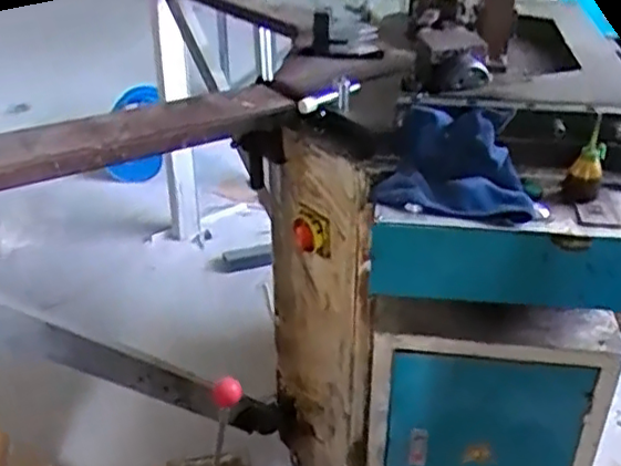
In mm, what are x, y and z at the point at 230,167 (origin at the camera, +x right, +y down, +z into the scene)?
(-297, -243, 2586)

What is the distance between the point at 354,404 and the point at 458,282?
0.389 meters

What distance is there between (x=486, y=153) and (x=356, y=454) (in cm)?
70.1

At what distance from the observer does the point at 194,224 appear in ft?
8.536

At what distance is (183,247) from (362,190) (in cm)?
161.6

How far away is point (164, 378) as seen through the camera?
1.302 m

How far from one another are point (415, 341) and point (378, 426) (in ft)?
0.637

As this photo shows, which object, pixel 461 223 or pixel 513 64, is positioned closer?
pixel 461 223

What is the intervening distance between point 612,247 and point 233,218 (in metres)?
1.980

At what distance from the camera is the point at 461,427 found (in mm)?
1090

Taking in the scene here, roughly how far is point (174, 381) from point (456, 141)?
71.3 cm

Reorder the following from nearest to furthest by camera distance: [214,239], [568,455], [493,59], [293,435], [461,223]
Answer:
[461,223], [568,455], [493,59], [293,435], [214,239]

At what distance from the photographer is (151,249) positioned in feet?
8.308

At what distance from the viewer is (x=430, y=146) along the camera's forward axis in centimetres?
97.7

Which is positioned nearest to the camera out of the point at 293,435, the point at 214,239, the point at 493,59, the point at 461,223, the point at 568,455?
the point at 461,223

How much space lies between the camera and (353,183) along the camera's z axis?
1.047 m

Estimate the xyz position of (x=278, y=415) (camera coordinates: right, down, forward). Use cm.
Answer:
(-7.1, 40.2, 152.5)

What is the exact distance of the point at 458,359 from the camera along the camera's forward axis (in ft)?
3.400

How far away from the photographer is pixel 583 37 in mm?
1295

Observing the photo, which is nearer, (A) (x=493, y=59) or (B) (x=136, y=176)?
(A) (x=493, y=59)

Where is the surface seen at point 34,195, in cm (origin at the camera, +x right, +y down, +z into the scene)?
(-85.7, -11.7, 215.8)

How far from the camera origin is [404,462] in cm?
114.4

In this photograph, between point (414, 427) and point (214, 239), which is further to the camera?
point (214, 239)
